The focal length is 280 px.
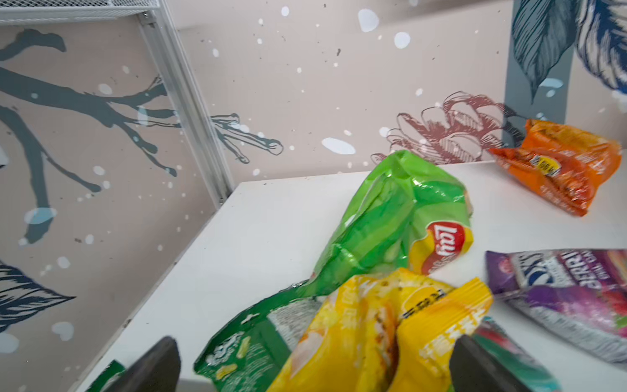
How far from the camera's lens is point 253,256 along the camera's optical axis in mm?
408

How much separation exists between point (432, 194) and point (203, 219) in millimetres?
481

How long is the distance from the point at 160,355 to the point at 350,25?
0.48 m

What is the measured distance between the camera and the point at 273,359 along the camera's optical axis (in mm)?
230

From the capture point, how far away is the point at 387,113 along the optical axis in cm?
50.0

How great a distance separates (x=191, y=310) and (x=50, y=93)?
1.003 feet

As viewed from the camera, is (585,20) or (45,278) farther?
(585,20)

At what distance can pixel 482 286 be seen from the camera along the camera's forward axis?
174 mm

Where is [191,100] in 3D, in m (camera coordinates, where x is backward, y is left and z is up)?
(-0.533, 0.232, 0.171)

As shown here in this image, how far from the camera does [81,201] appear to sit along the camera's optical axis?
14.78 inches

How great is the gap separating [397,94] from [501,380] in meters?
0.47

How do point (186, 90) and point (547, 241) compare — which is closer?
point (547, 241)

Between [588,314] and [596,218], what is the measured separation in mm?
209

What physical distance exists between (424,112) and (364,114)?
0.10 m

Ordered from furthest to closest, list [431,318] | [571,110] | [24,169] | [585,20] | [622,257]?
[571,110]
[585,20]
[24,169]
[622,257]
[431,318]

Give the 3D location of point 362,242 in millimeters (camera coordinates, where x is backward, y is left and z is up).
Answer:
(-239, -42, -36)

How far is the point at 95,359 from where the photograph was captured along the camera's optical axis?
0.38 meters

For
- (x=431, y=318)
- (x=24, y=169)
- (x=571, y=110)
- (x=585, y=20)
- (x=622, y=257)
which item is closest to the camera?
(x=431, y=318)

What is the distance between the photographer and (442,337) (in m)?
0.17

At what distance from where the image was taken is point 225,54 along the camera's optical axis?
505 millimetres

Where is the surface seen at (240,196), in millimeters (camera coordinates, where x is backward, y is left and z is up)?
(-567, 146, 1)

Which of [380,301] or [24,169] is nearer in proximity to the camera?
[380,301]

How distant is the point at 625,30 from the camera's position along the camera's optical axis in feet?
1.24
